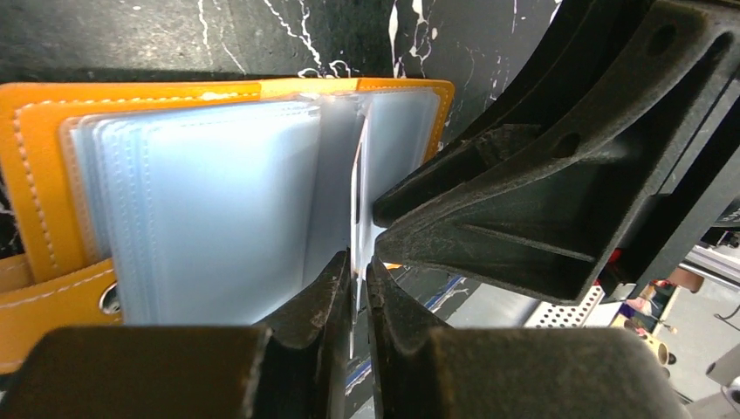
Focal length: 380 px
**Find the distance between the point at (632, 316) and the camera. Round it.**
2.55 m

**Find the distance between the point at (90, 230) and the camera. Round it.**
0.09 m

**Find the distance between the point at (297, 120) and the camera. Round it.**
0.12 m

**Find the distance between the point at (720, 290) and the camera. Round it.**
0.62 m

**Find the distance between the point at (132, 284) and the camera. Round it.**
0.10 m

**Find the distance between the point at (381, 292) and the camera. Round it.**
0.10 m

